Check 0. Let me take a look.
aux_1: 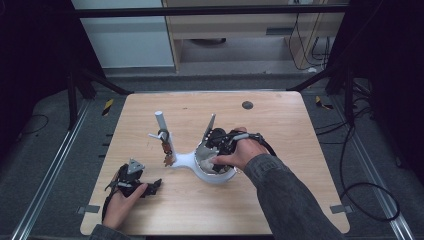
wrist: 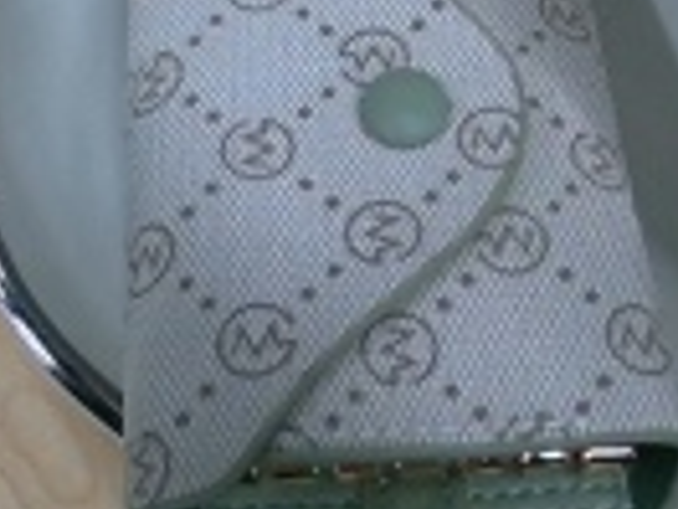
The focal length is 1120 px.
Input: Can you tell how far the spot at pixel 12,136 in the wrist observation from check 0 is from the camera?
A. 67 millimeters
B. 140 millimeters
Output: B. 140 millimeters
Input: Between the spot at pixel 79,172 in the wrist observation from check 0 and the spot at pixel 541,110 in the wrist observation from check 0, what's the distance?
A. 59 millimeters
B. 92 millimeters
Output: A. 59 millimeters
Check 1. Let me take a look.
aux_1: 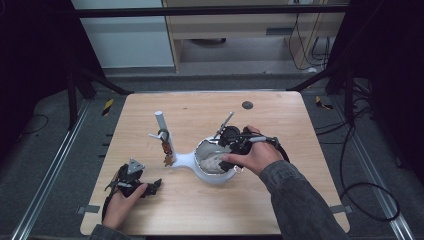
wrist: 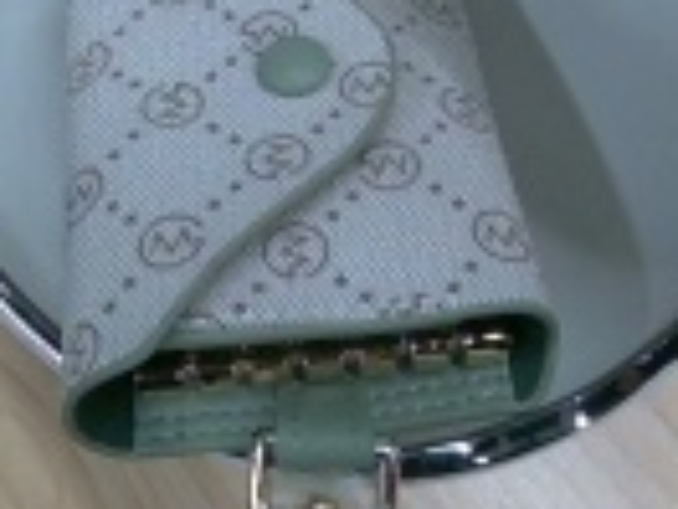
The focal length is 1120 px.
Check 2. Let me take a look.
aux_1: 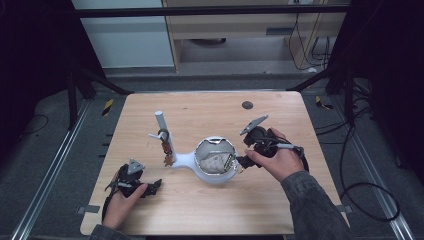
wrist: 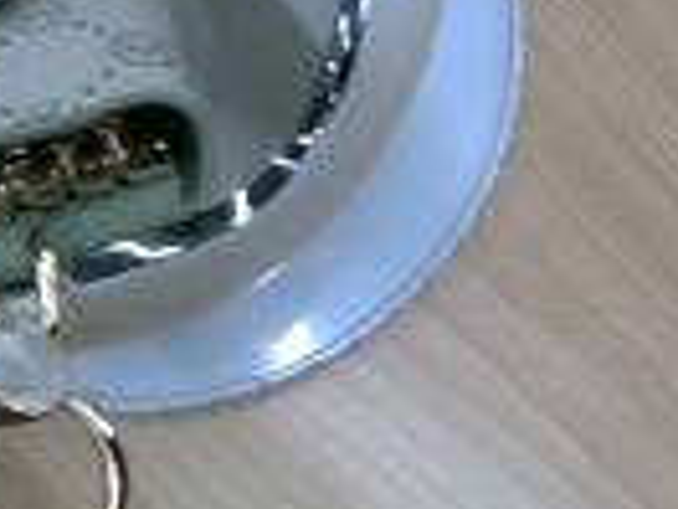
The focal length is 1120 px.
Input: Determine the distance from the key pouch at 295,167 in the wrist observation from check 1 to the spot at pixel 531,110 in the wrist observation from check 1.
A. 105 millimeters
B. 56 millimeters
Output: B. 56 millimeters
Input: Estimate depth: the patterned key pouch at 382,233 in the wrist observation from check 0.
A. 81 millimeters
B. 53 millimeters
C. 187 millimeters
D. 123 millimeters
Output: D. 123 millimeters
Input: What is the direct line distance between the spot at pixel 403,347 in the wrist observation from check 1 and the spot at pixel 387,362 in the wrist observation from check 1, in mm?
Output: 3 millimeters
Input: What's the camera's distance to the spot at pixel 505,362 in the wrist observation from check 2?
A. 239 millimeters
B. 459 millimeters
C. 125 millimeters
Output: A. 239 millimeters
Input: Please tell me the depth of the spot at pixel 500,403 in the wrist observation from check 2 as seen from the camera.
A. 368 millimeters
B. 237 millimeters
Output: B. 237 millimeters
